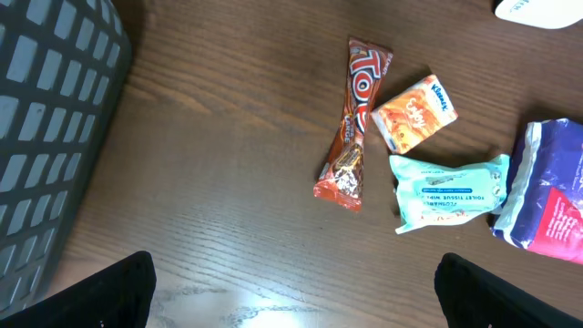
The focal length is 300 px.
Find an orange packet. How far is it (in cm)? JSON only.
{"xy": [417, 112], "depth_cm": 29.8}
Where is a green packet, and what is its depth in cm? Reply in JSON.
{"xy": [446, 195], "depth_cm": 28.9}
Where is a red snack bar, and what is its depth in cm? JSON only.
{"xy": [339, 185], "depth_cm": 30.0}
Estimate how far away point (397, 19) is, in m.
0.33
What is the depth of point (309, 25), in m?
0.32
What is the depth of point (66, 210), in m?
0.29
